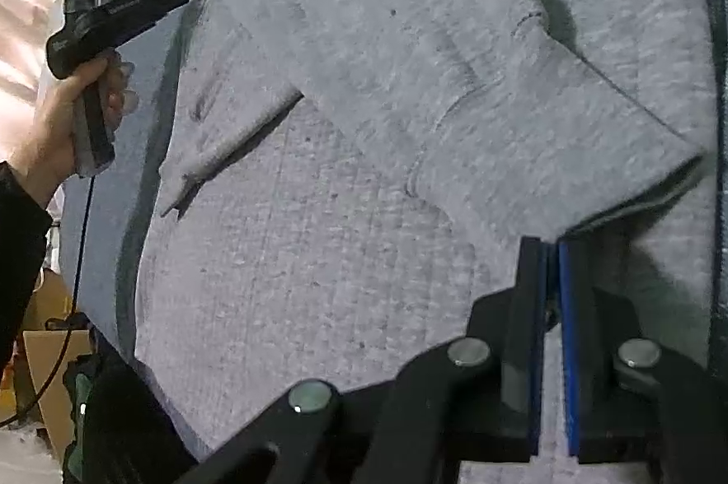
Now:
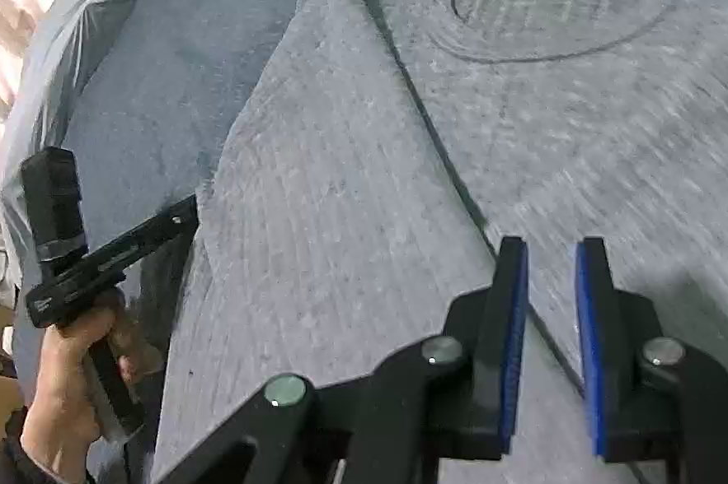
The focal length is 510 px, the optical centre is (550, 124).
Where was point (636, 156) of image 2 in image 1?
out of view
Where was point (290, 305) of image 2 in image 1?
out of view
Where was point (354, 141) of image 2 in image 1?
out of view
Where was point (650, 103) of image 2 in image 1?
out of view
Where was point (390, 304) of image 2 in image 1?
out of view
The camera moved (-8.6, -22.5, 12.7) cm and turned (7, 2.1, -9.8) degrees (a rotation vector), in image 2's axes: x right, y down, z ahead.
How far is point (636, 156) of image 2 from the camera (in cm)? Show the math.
Same point in image 1: out of view, so can't triangulate
Depth by eye ~ 18.6 cm
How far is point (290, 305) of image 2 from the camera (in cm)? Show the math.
Same point in image 1: out of view, so can't triangulate
Depth by eye ~ 22.5 cm
